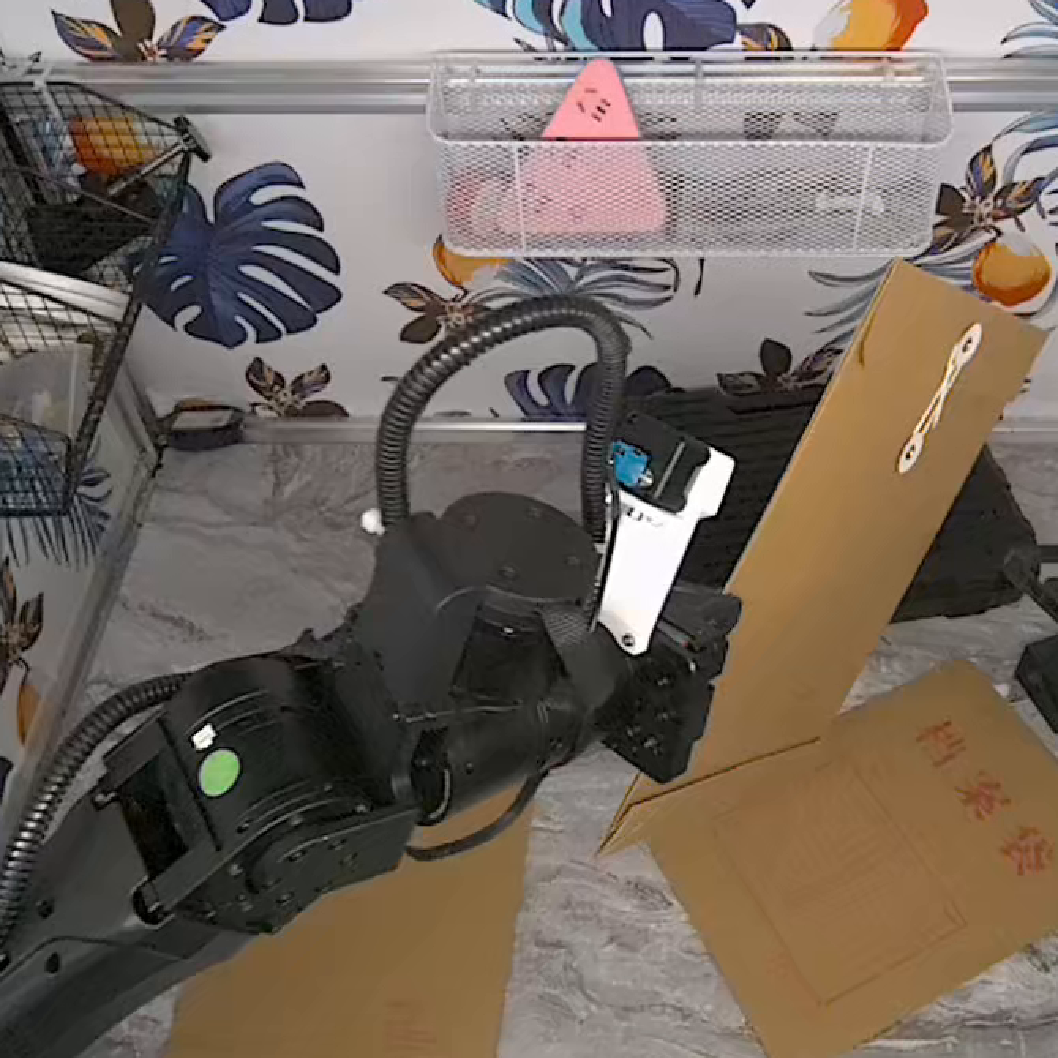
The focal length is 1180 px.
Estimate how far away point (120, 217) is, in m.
0.893
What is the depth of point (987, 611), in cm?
108.0
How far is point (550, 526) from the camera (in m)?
0.414
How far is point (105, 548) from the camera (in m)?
1.201
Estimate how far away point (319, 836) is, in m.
0.380
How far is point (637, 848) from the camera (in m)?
0.948
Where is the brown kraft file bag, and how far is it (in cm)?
(390, 1014), 86.1 cm
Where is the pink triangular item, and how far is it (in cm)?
(594, 138), 91.5 cm
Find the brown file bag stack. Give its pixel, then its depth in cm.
(837, 880), 93.6 cm
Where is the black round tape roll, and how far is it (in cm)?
(193, 425), 122.0 cm
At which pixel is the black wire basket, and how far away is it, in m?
(43, 213), 0.992 m
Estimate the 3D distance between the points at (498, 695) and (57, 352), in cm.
59.1
